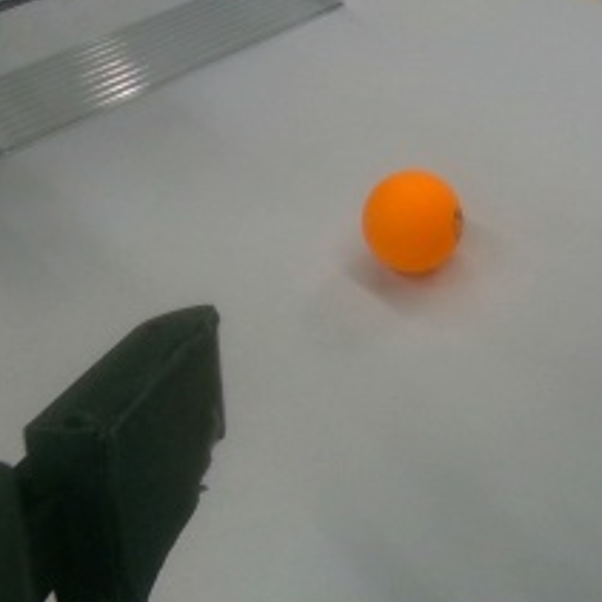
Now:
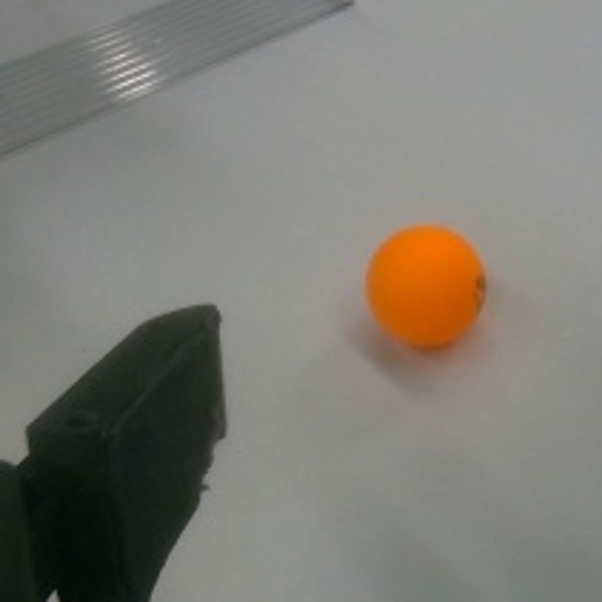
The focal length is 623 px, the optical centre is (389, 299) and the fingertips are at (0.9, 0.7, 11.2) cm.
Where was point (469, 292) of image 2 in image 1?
[449, 223]
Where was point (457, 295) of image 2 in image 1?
[439, 226]
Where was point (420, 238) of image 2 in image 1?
[408, 179]
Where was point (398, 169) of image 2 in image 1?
[387, 139]
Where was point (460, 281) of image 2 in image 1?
[441, 213]
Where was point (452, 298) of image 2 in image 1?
[434, 229]
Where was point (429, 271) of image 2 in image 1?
[415, 206]
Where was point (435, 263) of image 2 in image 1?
[420, 200]
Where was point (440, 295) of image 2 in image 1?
[425, 226]
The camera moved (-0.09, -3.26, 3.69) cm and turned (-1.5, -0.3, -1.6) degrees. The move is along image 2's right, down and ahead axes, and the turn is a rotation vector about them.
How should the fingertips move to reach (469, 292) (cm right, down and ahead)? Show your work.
In image 1: (449, 223)
Lens distortion: small
Corrected for the turn = (449, 223) rotated by (1.5, 0.3, 1.6) degrees = (455, 208)
Disparity in y = 208 - 292 = -84 px
Pixels from centre = 208 - 299 = -91 px
Depth = (focal length × move down - pixels from centre × move ahead) / disparity = (623 × (-3.26) - (-91) × 3.69) / (-84) = (-2030.98 - (-335.79)) / (-84) = -1695.19 / (-84) = 20.2 cm
Right of the camera = (x - centre x) × depth / focal length = (469 - 389) × 20.2 / 623 = 2.6 cm
Down from the camera = (y - centre y) × depth / focal length = (292 - 299) × 20.2 / 623 = -0.2 cm
From the fingertips = (right, down, depth) - fingertips = (2.6, -0.2, 20.2) - (0.9, 0.7, 11.2) = (1.7, -0.9, 9.0) cm
Between the fingers? no
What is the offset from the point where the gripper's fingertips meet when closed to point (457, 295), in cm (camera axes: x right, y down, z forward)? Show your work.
In image 1: (439, 226)
Lens distortion: small
Corrected for the turn = (439, 226) rotated by (1.5, 0.3, 1.6) degrees = (445, 211)
Disparity in y = 211 - 295 = -84 px
Pixels from centre = 211 - 299 = -88 px
Depth = (focal length × move down - pixels from centre × move ahead) / disparity = (623 × (-3.26) - (-88) × 3.69) / (-84) = (-2030.98 - (-324.72)) / (-84) = -1706.26 / (-84) = 20.3 cm
Right of the camera = (x - centre x) × depth / focal length = (457 - 389) × 20.3 / 623 = 2.2 cm
Down from the camera = (y - centre y) × depth / focal length = (295 - 299) × 20.3 / 623 = -0.1 cm
From the fingertips = (right, down, depth) - fingertips = (2.2, -0.1, 20.3) - (0.9, 0.7, 11.2) = (1.3, -0.8, 9.1) cm
Between the fingers? no
